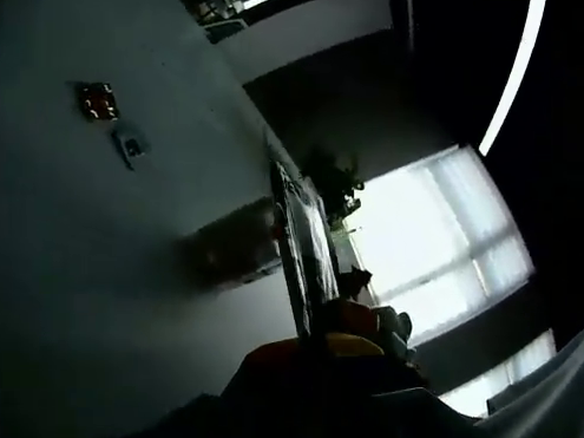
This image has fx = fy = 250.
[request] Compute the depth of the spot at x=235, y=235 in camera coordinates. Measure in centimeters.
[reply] 29.8 centimeters
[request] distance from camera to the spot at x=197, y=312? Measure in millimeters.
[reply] 281 millimeters
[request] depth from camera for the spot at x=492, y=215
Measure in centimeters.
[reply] 210.3 centimeters
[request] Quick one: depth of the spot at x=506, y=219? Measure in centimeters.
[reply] 202.1 centimeters
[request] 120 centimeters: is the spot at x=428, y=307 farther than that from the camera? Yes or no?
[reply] yes
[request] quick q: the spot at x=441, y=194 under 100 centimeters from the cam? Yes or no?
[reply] no
